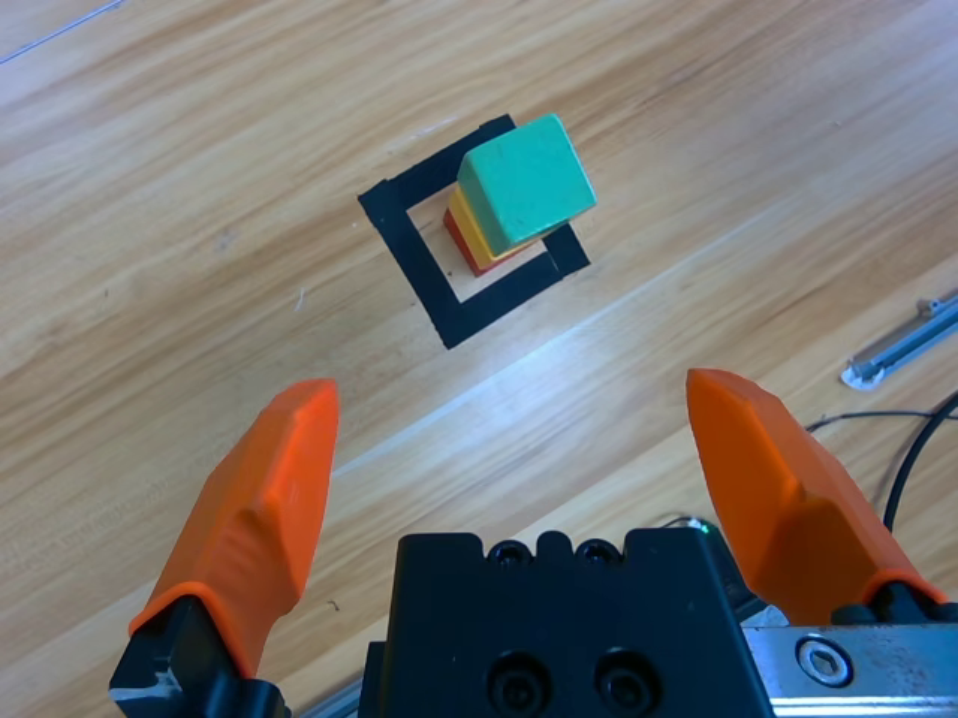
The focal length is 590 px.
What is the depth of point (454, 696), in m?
0.061
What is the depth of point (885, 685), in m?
0.066
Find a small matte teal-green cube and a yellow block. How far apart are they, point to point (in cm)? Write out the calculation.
Small matte teal-green cube: at (524, 180), depth ≈ 23.0 cm
Yellow block: at (460, 208), depth ≈ 27.5 cm
Gap in the image plane ≈ 2.6 cm
Depth gap = 27.5 − 23.0 = 4.5 cm
Straight-line distance = √(gap in the image plane² + depth gap²) = √(2.6² + 4.5²) = 5.2 cm
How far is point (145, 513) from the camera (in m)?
0.333
